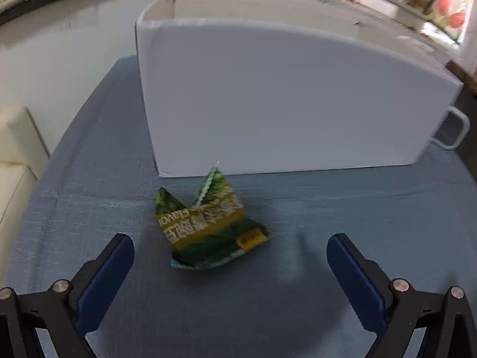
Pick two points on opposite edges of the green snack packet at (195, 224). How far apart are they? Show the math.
True size ≈ 4.8 cm
Edge pixels: (166, 236), (243, 205)
Size in pixels = √((243 - 166)² + (236 - 205)²) = 83 px
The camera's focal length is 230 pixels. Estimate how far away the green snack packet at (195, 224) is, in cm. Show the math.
Depth = focal length × true size / size in pixels = 230 × 4.8 / 83 = 13.3 cm
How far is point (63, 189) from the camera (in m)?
0.162
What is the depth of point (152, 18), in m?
0.138
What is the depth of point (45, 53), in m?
0.376
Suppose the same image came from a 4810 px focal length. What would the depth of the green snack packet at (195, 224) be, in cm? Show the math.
Depth = focal length × true size / size in pixels = 4810 × 4.8 / 83 = 278.2 cm
